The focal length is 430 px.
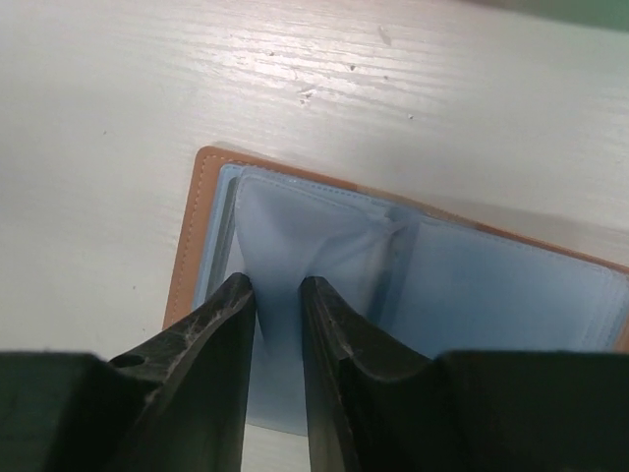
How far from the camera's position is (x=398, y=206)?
0.151 m

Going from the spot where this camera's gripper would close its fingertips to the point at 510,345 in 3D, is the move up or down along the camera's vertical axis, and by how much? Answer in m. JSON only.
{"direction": "down", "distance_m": 0.021}

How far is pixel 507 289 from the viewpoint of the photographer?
15.1cm

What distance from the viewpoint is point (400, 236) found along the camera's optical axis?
0.499 ft

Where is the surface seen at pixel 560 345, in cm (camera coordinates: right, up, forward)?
(8.5, -3.8, 15.2)

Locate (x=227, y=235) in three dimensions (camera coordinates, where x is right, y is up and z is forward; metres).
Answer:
(-0.034, 0.000, 0.161)

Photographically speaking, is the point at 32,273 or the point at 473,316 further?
the point at 32,273

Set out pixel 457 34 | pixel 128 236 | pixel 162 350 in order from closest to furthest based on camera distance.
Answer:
1. pixel 162 350
2. pixel 457 34
3. pixel 128 236

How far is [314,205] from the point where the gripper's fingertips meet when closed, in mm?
32

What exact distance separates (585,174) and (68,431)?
16.0 centimetres

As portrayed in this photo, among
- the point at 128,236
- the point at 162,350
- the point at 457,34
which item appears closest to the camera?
the point at 162,350

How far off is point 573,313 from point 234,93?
0.140m

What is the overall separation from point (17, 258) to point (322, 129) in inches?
5.65

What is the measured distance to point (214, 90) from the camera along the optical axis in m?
0.152

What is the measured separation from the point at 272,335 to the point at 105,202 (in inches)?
3.38

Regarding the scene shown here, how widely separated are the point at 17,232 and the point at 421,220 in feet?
0.547

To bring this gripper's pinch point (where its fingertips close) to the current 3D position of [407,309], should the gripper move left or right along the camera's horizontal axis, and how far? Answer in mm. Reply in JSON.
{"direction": "right", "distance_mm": 46}

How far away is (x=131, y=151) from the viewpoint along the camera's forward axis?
16.0 cm

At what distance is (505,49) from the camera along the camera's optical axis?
5.48 inches

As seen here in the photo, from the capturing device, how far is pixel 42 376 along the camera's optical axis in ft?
0.101

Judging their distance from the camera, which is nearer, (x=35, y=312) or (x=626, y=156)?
(x=626, y=156)

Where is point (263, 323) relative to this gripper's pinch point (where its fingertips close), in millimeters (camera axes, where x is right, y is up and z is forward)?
(-6, -15, 12)

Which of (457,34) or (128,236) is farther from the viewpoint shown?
(128,236)

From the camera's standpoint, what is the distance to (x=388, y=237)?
0.500 feet

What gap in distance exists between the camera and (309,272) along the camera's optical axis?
0.158 m

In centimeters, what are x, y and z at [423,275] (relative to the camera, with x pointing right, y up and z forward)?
(3.8, -1.4, 15.3)

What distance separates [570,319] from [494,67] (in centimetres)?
8.8
